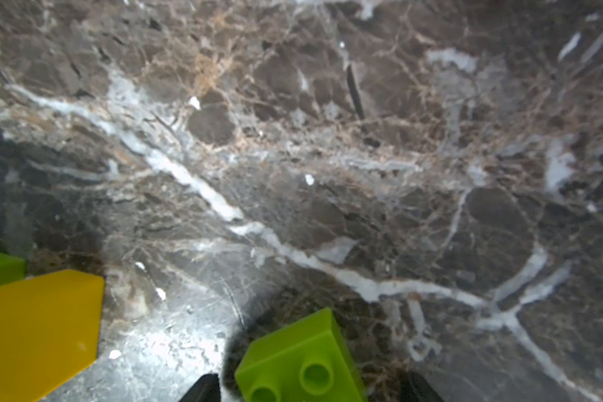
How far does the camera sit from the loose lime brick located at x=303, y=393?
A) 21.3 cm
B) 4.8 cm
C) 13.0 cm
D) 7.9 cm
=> D
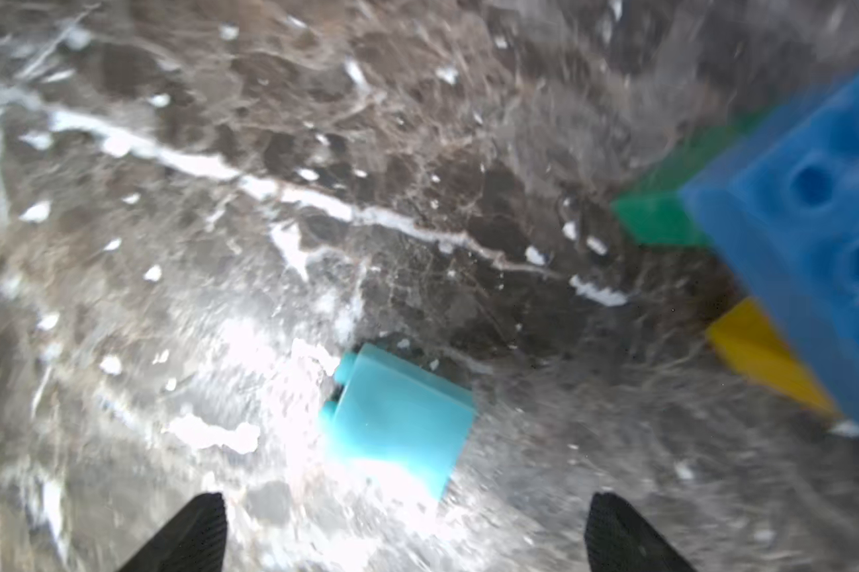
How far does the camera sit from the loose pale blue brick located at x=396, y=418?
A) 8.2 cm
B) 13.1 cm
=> B
